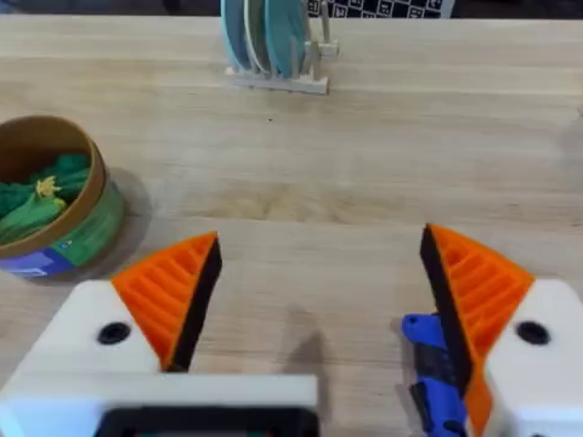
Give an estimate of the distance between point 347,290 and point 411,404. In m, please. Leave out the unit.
0.110

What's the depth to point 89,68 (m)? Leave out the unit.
0.591

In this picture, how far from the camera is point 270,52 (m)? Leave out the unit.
0.491

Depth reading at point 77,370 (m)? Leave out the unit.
0.108

